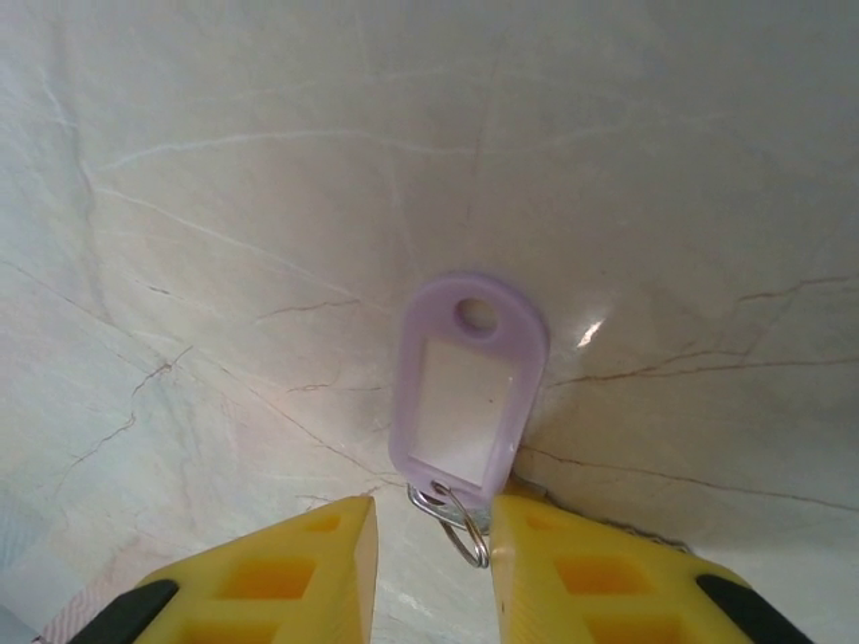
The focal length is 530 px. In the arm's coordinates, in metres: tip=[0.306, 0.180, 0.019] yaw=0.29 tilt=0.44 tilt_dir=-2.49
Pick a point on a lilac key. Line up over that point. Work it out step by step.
Lilac key: at (475, 338)
Spot straight below the gripper: (452, 480)
Offset right in the image ≈ 0.003 m
Offset up in the image ≈ 0.036 m
Image right, in the arm's axes = (cos(yaw), sin(yaw)) = (cos(0.29), sin(0.29)) = (0.958, 0.286)
Image up, in the arm's axes = (-sin(yaw), cos(yaw)) = (-0.286, 0.958)
Move = offset right * image right + offset up * image up = 0.003 * (0.958, 0.286) + 0.036 * (-0.286, 0.958) = (-0.007, 0.035) m
Goal = tip + move = (0.306, 0.180) + (-0.007, 0.035) = (0.299, 0.215) m
Length of the move = sqrt((-0.007)^2 + 0.035^2) = 0.036 m
Already lined up (within 0.02 m)? 0.036 >= 0.02, so no
